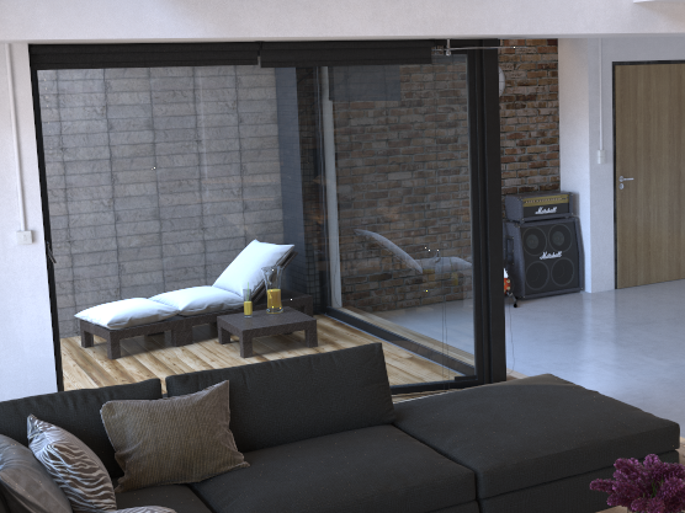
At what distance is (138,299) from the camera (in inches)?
245

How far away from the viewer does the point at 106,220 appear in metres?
6.14

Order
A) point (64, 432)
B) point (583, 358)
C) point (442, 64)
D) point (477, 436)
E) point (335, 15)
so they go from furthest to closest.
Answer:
point (583, 358)
point (442, 64)
point (335, 15)
point (477, 436)
point (64, 432)

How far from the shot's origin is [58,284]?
6.16 m

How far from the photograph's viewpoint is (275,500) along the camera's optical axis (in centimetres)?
395

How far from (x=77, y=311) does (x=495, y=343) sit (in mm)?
2394

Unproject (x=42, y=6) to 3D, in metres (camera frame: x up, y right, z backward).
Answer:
(1.06, -1.26, -4.73)

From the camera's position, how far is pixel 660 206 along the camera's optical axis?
10.2 metres

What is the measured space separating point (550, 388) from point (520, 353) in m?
2.94

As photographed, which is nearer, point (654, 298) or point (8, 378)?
point (8, 378)

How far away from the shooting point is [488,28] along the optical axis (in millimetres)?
5619

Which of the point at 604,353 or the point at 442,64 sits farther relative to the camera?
the point at 604,353

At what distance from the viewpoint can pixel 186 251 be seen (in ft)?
20.4

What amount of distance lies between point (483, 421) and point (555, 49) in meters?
6.15

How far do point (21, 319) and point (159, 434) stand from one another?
1.39 meters

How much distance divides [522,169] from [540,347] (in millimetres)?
2464

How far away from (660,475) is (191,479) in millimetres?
1800

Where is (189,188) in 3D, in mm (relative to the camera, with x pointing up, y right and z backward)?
(377, -843, -6165)

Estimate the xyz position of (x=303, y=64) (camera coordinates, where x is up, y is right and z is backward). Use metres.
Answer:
(1.00, -0.20, -5.73)

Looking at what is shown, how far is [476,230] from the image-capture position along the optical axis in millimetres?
6391

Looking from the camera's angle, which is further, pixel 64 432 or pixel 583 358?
pixel 583 358

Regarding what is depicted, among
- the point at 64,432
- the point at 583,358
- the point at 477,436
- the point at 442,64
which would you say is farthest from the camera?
the point at 583,358

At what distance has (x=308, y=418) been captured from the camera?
15.1ft
